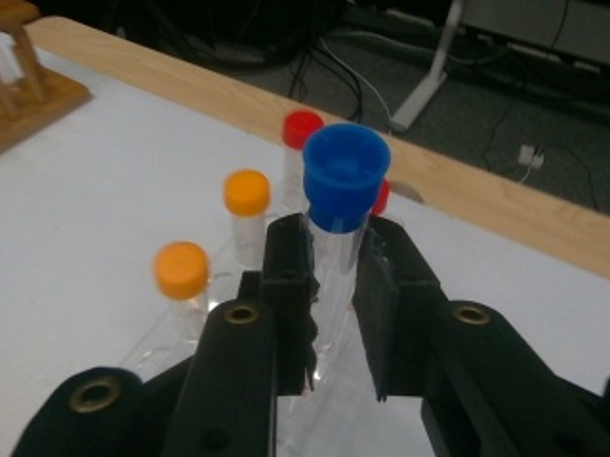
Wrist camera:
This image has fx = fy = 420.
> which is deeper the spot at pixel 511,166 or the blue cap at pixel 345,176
spot at pixel 511,166
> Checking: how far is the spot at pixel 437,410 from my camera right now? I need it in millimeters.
74
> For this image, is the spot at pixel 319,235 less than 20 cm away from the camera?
yes
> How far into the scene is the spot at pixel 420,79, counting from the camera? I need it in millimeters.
1637
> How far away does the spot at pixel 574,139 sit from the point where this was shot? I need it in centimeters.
143.5
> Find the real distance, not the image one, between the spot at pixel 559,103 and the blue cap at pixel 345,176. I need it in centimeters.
183.0
